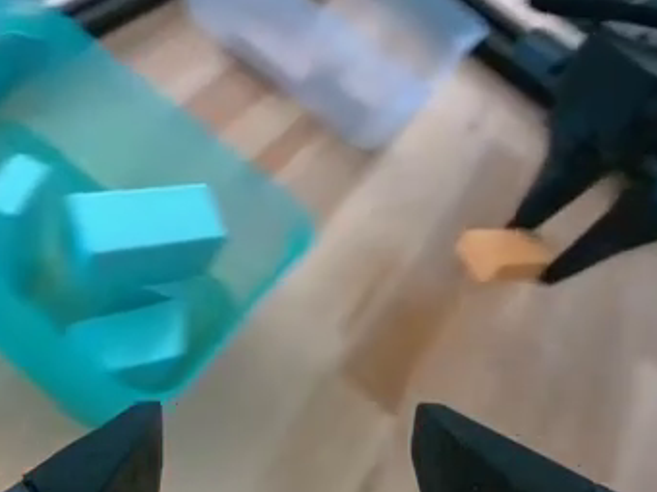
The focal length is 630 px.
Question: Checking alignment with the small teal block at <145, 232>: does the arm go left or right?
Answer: left

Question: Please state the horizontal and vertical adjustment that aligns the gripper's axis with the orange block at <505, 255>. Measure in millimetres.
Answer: 131 millimetres right, 24 millimetres down

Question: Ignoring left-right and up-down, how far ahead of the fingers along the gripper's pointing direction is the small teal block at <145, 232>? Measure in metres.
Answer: 0.151 metres

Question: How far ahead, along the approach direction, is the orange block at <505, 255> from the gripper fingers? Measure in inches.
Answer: 9.2 inches

